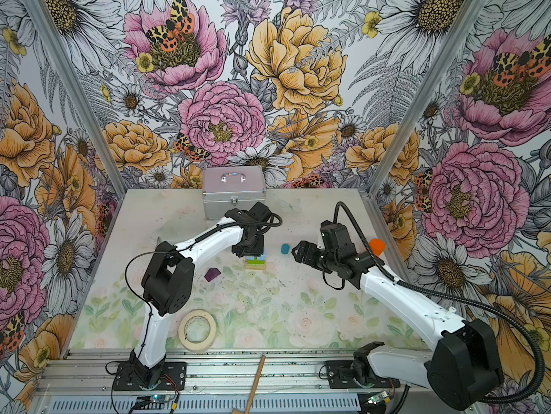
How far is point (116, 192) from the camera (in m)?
1.214
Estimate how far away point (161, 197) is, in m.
1.205
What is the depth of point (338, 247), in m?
0.649
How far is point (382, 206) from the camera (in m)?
1.218
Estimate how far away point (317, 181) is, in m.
1.248
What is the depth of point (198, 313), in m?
0.841
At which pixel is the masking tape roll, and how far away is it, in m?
(190, 345), 0.777 m
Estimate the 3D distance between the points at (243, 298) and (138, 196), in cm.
69.6
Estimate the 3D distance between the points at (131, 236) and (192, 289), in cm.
60.8
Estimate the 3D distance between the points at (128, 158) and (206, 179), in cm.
36.5
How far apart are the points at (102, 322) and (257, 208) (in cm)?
62.4
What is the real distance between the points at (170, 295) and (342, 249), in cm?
41.9
